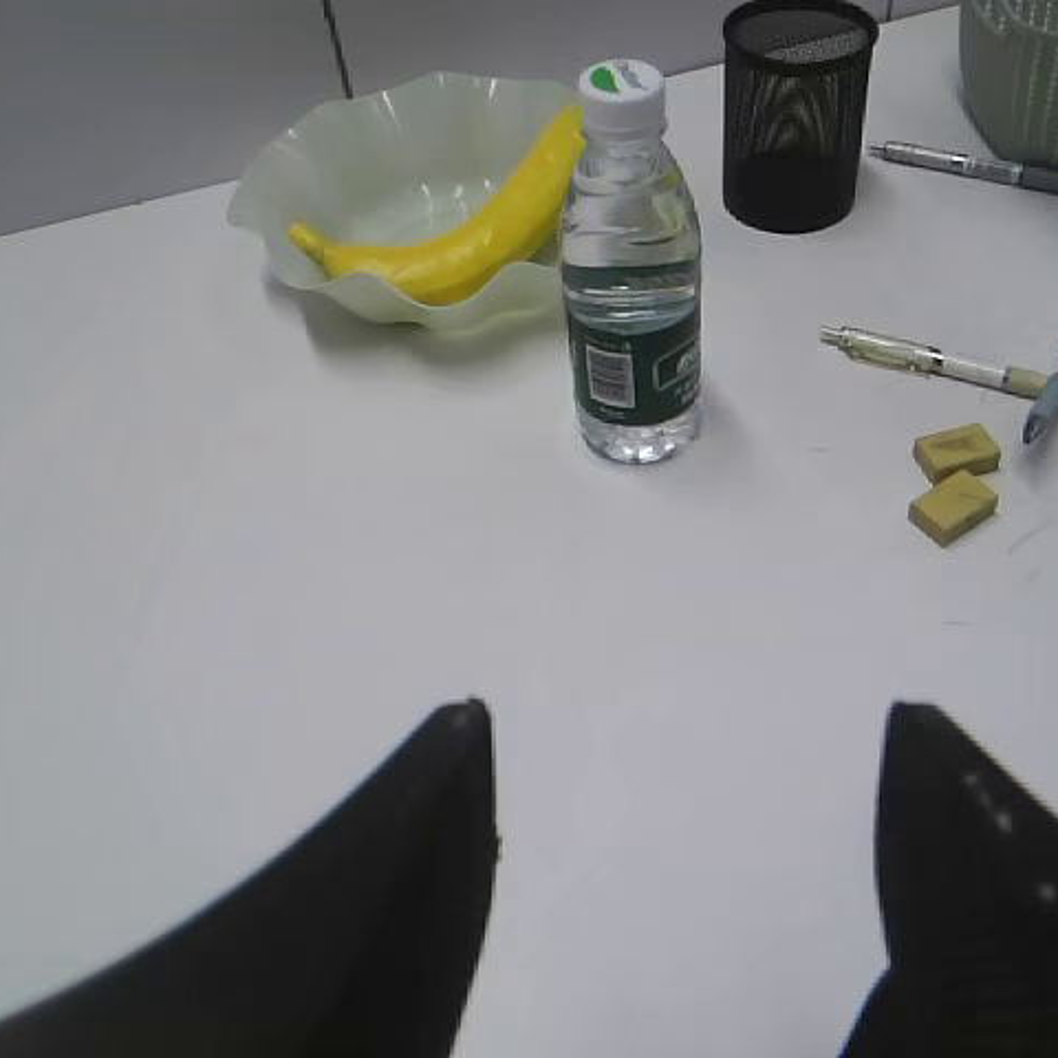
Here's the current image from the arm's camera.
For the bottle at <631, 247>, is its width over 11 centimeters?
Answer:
No.
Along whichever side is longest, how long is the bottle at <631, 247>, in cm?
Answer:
17.0 centimeters.
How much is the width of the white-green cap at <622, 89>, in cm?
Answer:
2.9 centimeters.
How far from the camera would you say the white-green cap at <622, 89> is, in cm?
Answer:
38.3 centimeters.
